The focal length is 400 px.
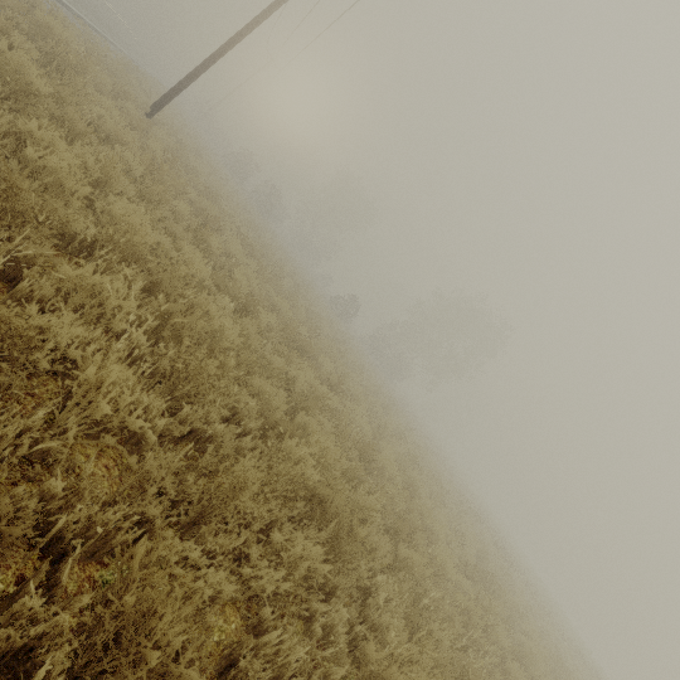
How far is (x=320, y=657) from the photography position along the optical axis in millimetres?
3347

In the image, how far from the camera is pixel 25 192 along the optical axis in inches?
116

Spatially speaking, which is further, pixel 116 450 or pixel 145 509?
pixel 116 450

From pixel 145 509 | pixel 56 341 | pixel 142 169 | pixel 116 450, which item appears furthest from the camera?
pixel 142 169

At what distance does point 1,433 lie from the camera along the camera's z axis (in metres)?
1.90

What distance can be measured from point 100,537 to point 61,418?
812 millimetres

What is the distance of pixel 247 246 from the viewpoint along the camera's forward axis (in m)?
12.9

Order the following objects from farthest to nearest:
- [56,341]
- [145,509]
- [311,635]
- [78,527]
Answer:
[311,635]
[56,341]
[145,509]
[78,527]

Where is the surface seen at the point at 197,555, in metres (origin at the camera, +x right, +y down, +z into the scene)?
(-0.86, 1.30, 2.37)

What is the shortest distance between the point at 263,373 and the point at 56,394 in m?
3.47

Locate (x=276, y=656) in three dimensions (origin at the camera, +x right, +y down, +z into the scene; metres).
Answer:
(-0.40, 2.00, 2.46)

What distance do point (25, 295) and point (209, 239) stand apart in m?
5.90

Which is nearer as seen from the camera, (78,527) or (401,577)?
(78,527)

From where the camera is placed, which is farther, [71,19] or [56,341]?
[71,19]

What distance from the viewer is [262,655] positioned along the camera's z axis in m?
2.47

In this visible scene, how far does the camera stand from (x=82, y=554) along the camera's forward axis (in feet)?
7.03

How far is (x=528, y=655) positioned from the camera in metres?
8.20

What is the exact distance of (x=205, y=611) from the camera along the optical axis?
2.52 m

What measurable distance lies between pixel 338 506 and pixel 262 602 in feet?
5.02
